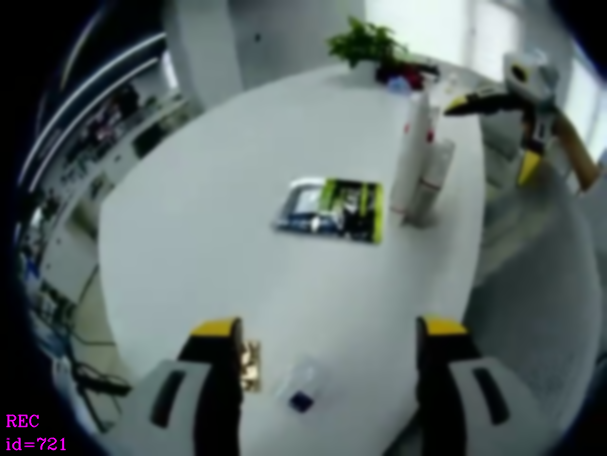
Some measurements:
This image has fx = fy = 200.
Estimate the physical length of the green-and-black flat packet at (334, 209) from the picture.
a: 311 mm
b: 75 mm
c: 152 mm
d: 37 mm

c: 152 mm

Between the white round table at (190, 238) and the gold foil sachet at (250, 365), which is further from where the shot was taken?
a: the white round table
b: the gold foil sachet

a: the white round table

